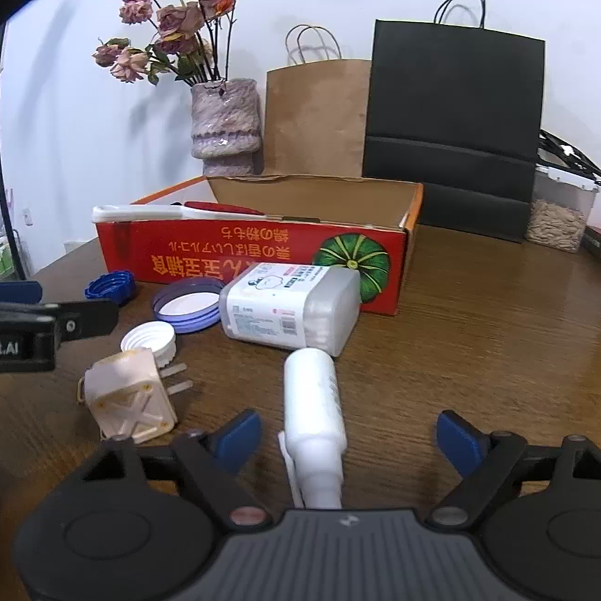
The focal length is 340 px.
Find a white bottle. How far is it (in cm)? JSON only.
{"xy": [315, 424], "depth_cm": 14.7}
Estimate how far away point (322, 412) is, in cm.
15.3
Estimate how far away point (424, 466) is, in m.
0.159
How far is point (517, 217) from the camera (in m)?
0.441
